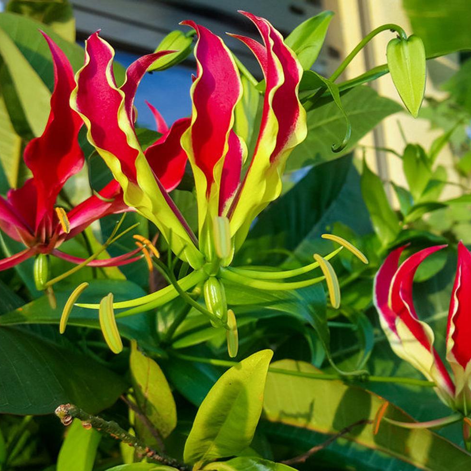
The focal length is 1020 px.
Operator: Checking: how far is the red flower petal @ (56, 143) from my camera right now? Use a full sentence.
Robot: Looking through the camera, the red flower petal @ (56, 143) is about 0.336 meters away.
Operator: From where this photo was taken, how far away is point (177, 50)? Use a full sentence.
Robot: The distance from the camera to point (177, 50) is 0.329 meters.
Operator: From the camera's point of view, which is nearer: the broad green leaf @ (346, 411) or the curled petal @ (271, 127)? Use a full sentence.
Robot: Between the curled petal @ (271, 127) and the broad green leaf @ (346, 411), the nearer to the camera turns out to be the curled petal.
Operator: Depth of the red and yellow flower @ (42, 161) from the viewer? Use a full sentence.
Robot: From where the picture was taken, the red and yellow flower @ (42, 161) is about 0.341 meters away.
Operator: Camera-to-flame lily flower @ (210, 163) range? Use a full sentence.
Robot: In camera coordinates, the flame lily flower @ (210, 163) has a depth of 0.303 meters.
